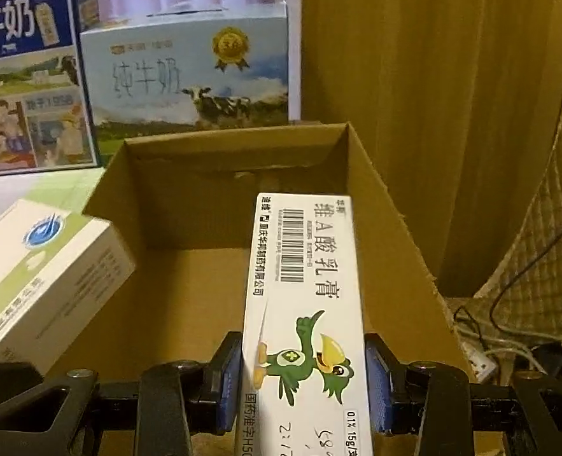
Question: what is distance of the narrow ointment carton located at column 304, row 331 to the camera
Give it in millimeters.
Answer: Estimated at 136 mm.

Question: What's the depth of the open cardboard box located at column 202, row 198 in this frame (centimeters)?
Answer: Looks like 45.3 cm.

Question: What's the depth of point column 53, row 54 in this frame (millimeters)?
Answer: Close to 557 mm.

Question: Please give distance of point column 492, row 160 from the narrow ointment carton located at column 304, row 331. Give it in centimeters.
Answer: Estimated: 81.7 cm.

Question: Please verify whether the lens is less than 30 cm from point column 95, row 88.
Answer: no

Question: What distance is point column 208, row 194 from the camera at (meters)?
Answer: The camera is 0.452 m from point column 208, row 194.

